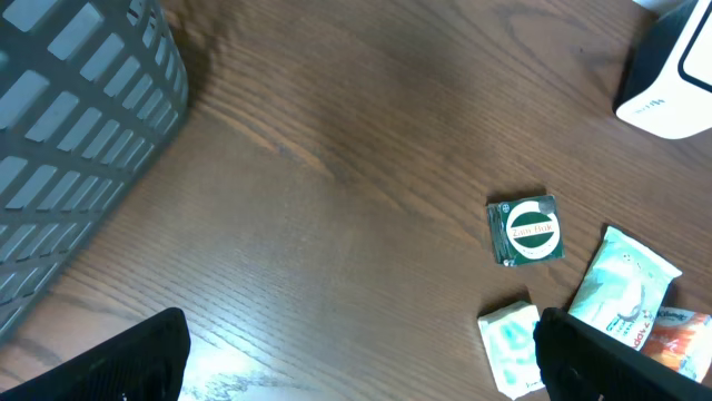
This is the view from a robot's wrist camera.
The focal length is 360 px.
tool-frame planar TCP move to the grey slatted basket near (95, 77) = 13.4 cm to the left / 4.9 cm up
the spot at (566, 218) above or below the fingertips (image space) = above
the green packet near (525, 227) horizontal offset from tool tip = 16.0 cm to the right
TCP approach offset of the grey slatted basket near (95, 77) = 12.0 cm
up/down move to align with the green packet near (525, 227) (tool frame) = 10.2 cm down
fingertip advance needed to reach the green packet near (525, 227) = 22.8 cm
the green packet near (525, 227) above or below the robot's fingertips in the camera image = above
